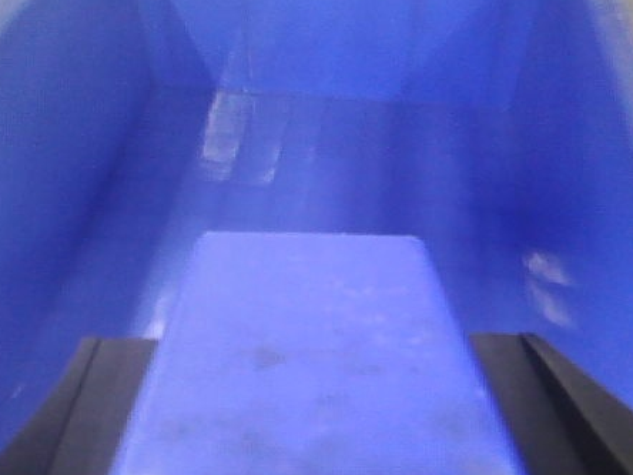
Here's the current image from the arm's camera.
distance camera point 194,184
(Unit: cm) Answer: Close to 52.8 centimeters.
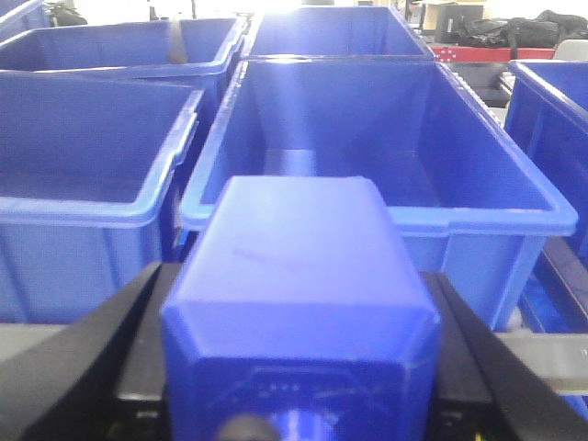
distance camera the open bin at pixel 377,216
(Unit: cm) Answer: Close to 10.1 centimeters.
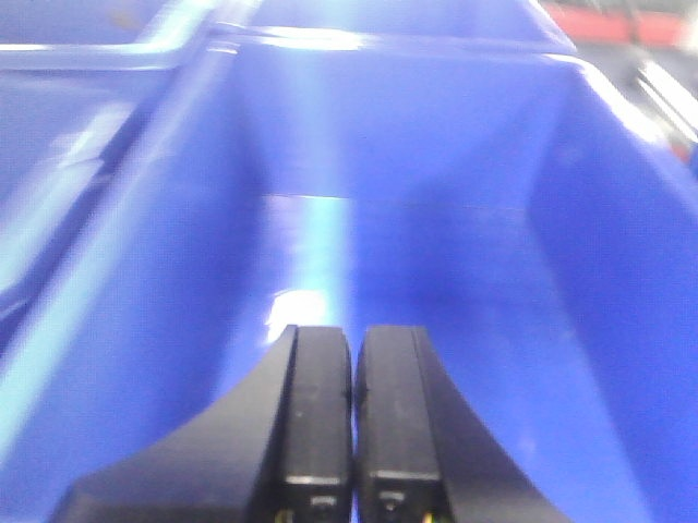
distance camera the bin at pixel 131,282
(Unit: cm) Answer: Close to 26.9 centimeters.
